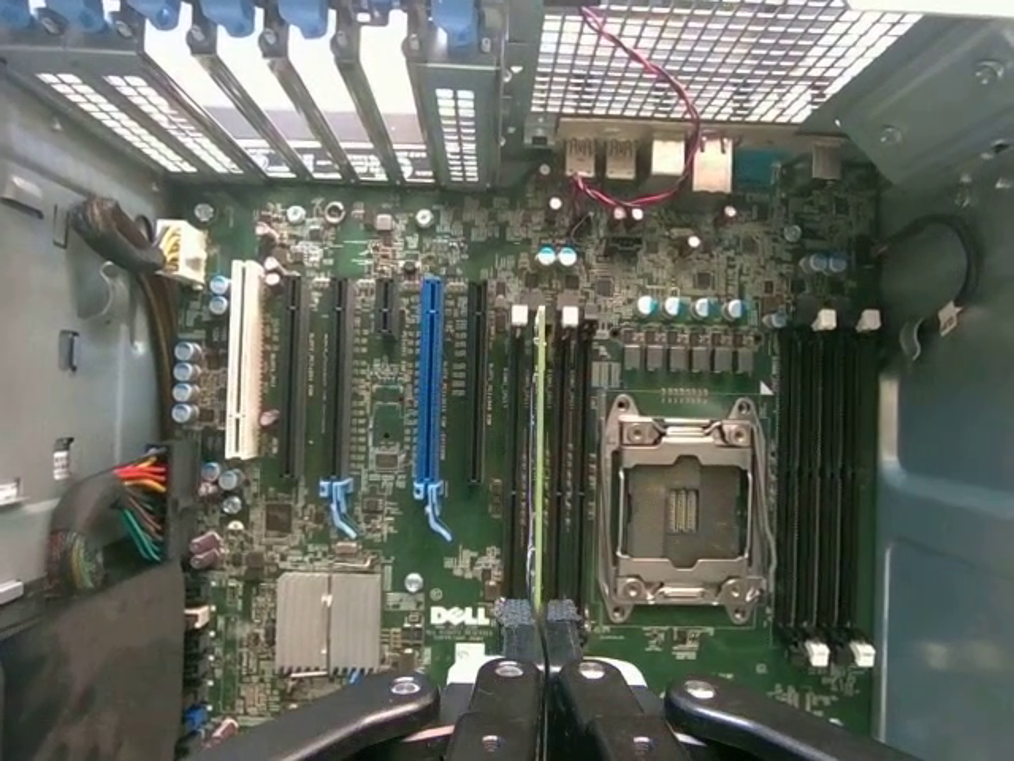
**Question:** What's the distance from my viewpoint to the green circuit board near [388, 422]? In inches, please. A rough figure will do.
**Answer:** The green circuit board near [388, 422] appears at a camera distance of 11 in.

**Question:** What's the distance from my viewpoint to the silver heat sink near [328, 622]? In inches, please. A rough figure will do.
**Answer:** The silver heat sink near [328, 622] appears at a camera distance of 11 in.

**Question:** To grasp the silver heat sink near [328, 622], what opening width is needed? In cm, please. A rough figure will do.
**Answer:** The real width of the silver heat sink near [328, 622] is roughly 5 cm.

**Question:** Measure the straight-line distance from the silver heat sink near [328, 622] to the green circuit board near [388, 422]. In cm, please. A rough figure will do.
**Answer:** Going straight from the silver heat sink near [328, 622] to the green circuit board near [388, 422] covers 9 cm.

